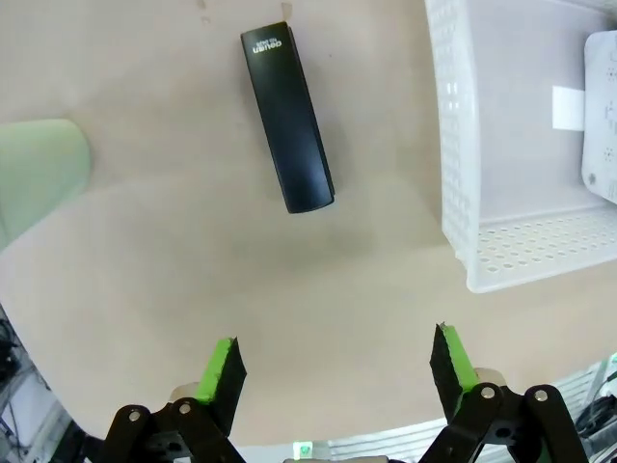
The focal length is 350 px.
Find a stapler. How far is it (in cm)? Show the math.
Location: (287, 120)
Opposite edges: (263, 125), (314, 111)
Size in pixels = √((314 − 263)² + (125 − 111)²) = 53 px
Real size ≈ 2.9 cm
Depth = focal length × real size ÷ size in pixels = 350 × 2.9 ÷ 53 = 19.2 cm
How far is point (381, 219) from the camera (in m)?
0.259
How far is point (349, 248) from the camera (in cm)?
26.8
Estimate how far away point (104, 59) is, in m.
0.197
